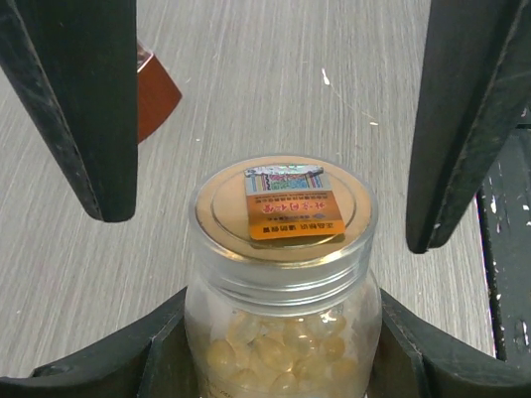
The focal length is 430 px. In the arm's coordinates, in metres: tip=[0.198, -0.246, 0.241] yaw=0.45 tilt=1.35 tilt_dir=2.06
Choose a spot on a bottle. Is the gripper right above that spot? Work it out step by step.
Bottle: at (282, 302)
Spot straight below the gripper: (280, 291)
Gap right in the picture ≈ 0.010 m
Gap up in the picture ≈ -0.025 m
Picture right, in the arm's axes = (cos(yaw), sin(yaw)) = (cos(0.45), sin(0.45)) = (0.900, 0.435)
Picture up, in the arm's axes = (-sin(yaw), cos(yaw)) = (-0.435, 0.900)
Move = gap right · picture right + gap up · picture up = 0.010 · (0.900, 0.435) + (-0.025) · (-0.435, 0.900) = (0.020, -0.018) m
New position = tip + move = (0.198, -0.246) + (0.020, -0.018) = (0.218, -0.264) m
Length of the move = √(0.020² + (-0.018)²) = 0.027 m
Lined up (within 0.02 m)? 0.027 ≥ 0.02, so no
